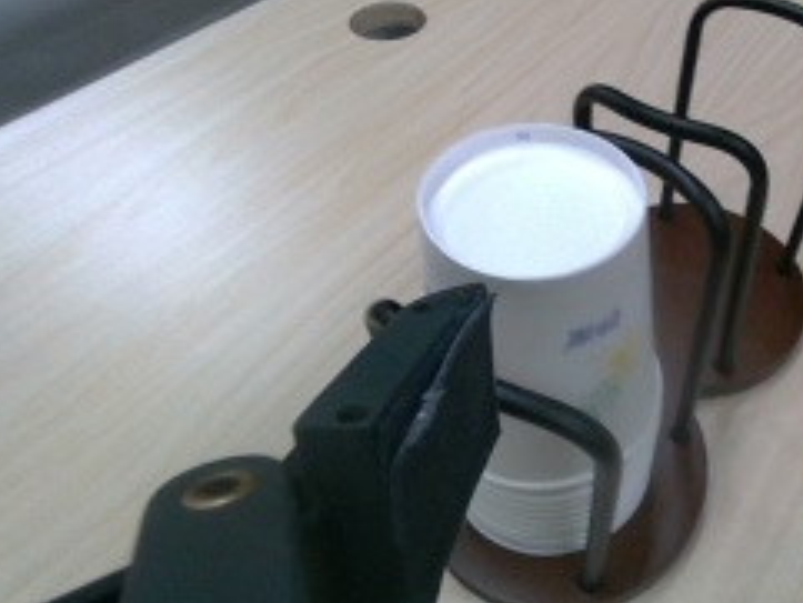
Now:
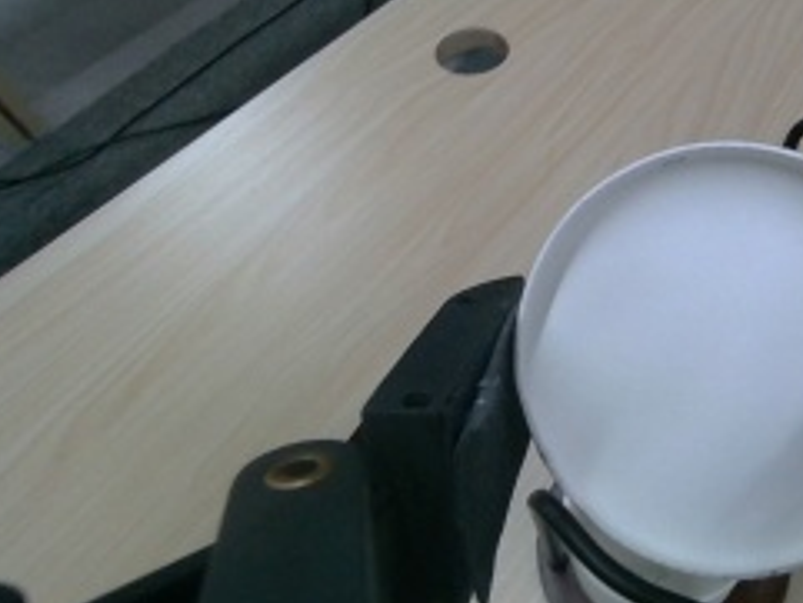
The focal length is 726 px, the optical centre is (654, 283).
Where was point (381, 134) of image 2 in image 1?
[284, 89]
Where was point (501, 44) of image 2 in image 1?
[419, 16]
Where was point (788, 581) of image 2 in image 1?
[701, 508]
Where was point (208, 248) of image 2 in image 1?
[75, 188]
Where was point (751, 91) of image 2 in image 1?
[673, 58]
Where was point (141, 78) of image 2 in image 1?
hidden
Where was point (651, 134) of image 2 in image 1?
[569, 92]
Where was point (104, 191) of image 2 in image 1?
hidden
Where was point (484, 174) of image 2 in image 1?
[391, 124]
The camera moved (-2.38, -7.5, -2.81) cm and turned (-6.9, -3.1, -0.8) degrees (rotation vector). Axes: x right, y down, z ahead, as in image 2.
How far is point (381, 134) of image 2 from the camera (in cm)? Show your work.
Same point in image 1: (284, 89)
Lens distortion: small
Corrected for the turn = (284, 89) rotated by (6.9, 3.1, 0.8) degrees = (322, -7)
Shift in y = -7 - 134 = -141 px
Pixels from centre = -7 - 283 = -290 px
Depth = (focal length * move down - pixels from centre * move ahead) / shift = (726 * (-7.5) - (-290) * (-2.81)) / (-141) = (-5445 - 814.9) / (-141) = -6259.9 / (-141) = 44.4 cm
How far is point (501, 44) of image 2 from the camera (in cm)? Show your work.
Same point in image 1: (419, 16)
Lens distortion: small
Corrected for the turn = (419, 16) rotated by (6.9, 3.1, 0.8) degrees = (455, -86)
Shift in y = -86 - 44 = -130 px
Pixels from centre = -86 - 283 = -369 px
Depth = (focal length * move down - pixels from centre * move ahead) / shift = (726 * (-7.5) - (-369) * (-2.81)) / (-130) = (-5445 - 1036.89) / (-130) = -6481.89 / (-130) = 49.9 cm
